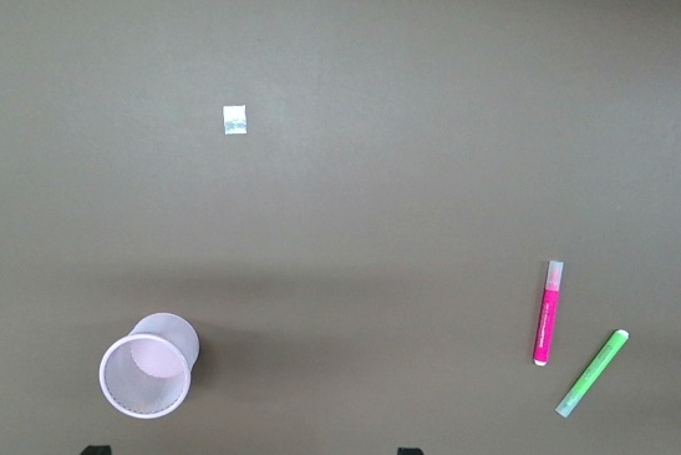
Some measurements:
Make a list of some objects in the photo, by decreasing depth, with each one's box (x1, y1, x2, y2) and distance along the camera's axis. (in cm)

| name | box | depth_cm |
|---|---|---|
| green marker | [555, 329, 629, 418] | 59.9 |
| pink marker | [534, 261, 564, 366] | 58.6 |
| white cup | [100, 313, 199, 419] | 57.9 |
| small white sticker | [223, 105, 247, 135] | 53.4 |

